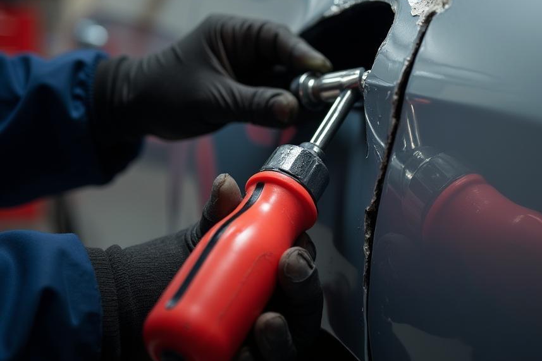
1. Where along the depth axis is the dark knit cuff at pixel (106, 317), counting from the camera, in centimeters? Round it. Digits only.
63
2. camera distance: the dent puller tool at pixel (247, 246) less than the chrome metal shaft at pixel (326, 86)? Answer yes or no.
Yes
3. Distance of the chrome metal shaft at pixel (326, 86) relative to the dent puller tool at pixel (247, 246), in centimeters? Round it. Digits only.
14
